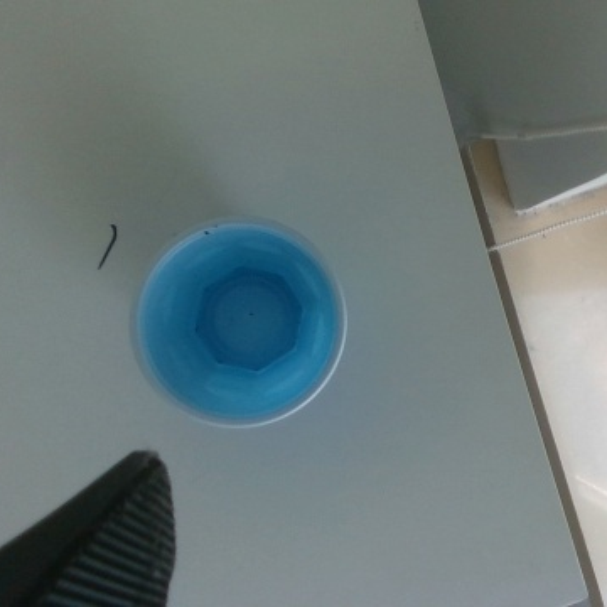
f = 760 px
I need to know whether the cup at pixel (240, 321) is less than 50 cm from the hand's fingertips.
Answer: yes
